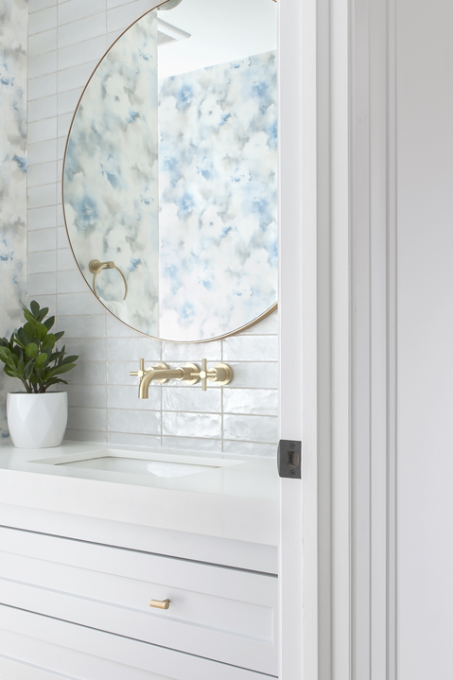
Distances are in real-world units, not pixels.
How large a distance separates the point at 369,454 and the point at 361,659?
0.29m

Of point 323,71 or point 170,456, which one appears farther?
point 170,456

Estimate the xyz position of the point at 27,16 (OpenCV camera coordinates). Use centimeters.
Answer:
(-66, -108, 251)

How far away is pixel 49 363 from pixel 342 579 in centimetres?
150

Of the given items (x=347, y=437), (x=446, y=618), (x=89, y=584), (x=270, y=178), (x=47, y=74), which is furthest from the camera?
(x=47, y=74)

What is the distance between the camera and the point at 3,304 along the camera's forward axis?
8.04 feet

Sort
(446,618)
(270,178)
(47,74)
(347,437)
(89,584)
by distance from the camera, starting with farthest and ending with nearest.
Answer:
1. (47,74)
2. (270,178)
3. (89,584)
4. (446,618)
5. (347,437)

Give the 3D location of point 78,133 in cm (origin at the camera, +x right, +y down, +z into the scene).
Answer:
(-47, -65, 238)

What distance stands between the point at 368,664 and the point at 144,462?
3.67 feet

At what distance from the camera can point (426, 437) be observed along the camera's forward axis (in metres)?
1.27

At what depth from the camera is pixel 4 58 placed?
8.01ft

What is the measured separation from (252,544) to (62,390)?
4.00 ft

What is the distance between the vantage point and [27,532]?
1.72 metres

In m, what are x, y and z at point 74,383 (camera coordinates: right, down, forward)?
(-0.48, 0.14, 2.43)

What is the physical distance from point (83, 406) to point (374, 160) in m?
1.54

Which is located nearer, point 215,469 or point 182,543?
point 182,543

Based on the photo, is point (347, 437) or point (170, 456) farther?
point (170, 456)

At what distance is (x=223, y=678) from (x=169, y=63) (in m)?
1.61

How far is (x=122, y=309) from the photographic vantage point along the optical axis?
7.48ft

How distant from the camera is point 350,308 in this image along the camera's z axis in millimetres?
1063

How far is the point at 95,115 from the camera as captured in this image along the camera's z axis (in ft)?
7.68

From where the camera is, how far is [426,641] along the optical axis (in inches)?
50.2

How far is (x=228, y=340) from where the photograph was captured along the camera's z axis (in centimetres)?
208
